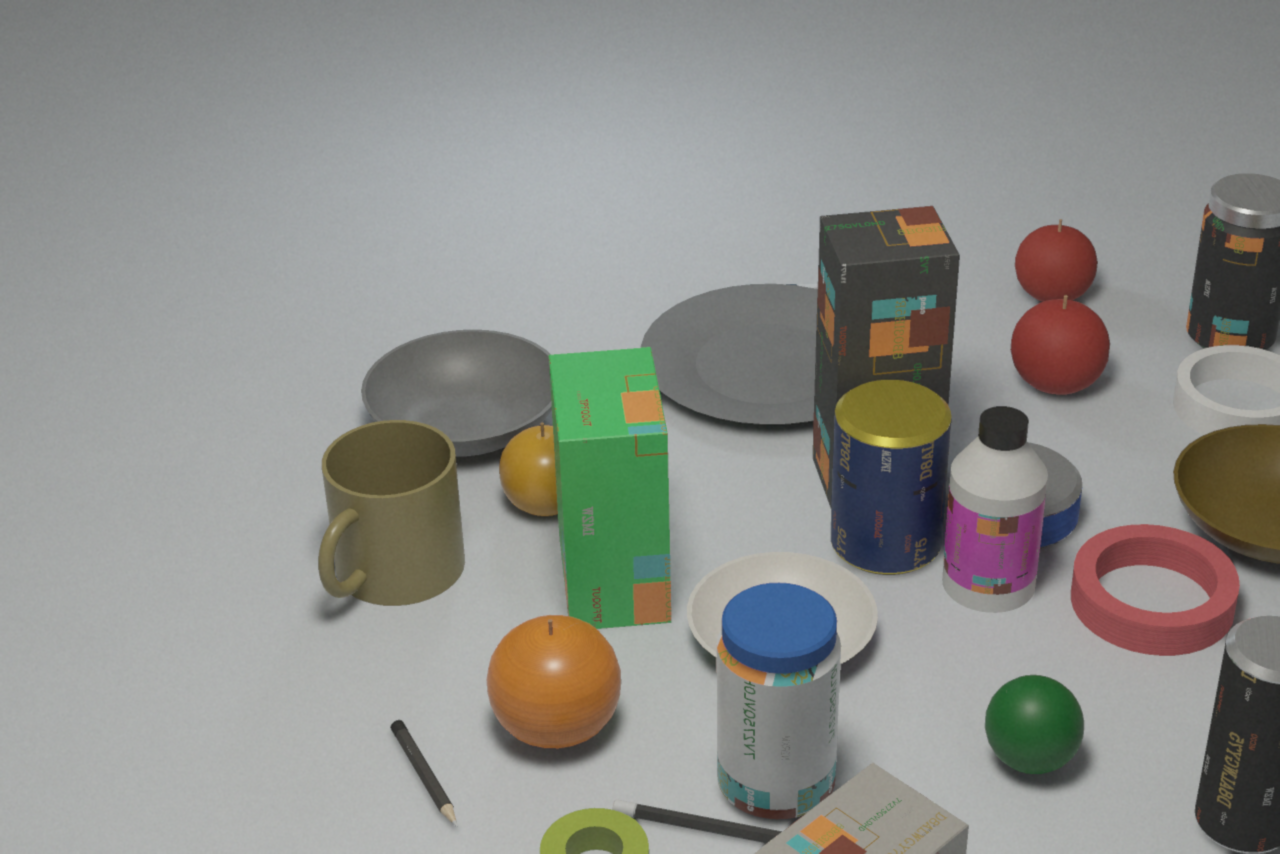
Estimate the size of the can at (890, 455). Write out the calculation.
Actual size ~ 12.7 cm
Edges: (881, 574), (896, 380)
Size in the image = sqrt((896 - 881)**2 + (574 - 380)**2) = 195 px
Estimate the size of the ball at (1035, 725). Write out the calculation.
Actual size ~ 5.5 cm
Edges: (1035, 675), (1035, 773)
Size in the image = 773 - 675 = 98 px
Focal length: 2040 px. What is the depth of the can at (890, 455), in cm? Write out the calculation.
Distance from the camera = focal length * actual size / size in the image = 2040 * 12.7 / 195 = 132.9 cm
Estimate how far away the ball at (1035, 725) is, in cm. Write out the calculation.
Distance from the camera = focal length * actual size / size in the image = 2040 * 5.5 / 98 = 114.5 cm
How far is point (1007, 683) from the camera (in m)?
1.18
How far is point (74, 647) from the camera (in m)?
1.30
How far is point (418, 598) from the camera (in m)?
1.32
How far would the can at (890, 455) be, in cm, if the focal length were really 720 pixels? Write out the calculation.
Distance from the camera = focal length * actual size / size in the image = 720 * 12.7 / 195 = 46.9 cm
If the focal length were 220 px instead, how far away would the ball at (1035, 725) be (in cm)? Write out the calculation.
Distance from the camera = focal length * actual size / size in the image = 220 * 5.5 / 98 = 12.3 cm
